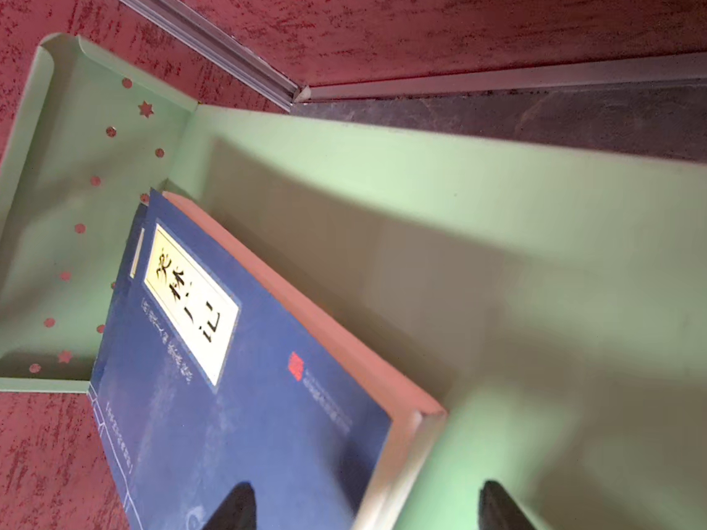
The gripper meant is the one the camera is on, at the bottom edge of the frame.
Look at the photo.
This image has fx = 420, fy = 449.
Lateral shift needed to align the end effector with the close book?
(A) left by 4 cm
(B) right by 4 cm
A
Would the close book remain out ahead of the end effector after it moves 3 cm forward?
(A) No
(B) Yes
B
